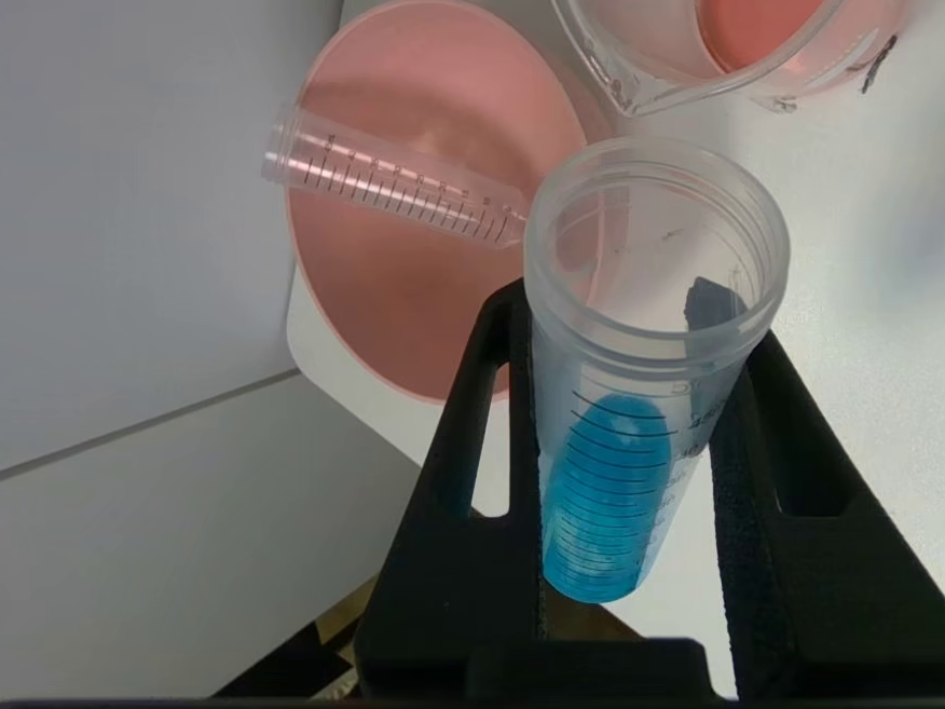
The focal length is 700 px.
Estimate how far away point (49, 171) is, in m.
0.273
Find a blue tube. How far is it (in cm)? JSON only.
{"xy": [628, 398], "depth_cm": 9.7}
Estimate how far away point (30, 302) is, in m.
0.294
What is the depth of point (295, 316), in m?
0.429
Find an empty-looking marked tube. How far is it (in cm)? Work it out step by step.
Location: (392, 188)
Endpoints: (386, 211), (409, 148)
Span in pixels = √((409 − 386)² + (211 − 148)²) = 67 px
Real span ≈ 2.6 cm
Distance from the camera = focal length × real span ÷ span in pixels = 700 × 2.6 ÷ 67 = 27.2 cm
